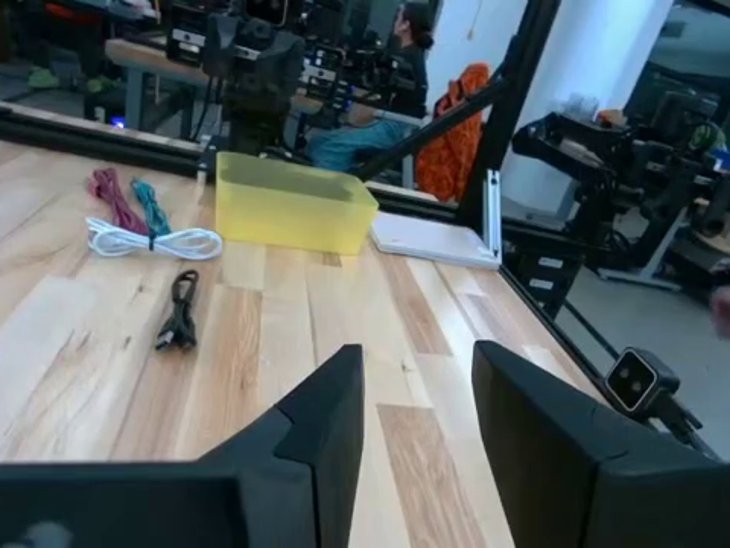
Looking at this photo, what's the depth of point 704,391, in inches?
85.5in from the camera.
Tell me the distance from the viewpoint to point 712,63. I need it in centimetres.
Close to 348.2cm.
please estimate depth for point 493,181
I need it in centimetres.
80.3cm.
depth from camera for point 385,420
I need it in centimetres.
Roughly 35.0cm from the viewpoint.
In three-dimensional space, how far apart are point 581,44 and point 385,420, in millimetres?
~4184mm
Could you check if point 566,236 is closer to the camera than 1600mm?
Yep.
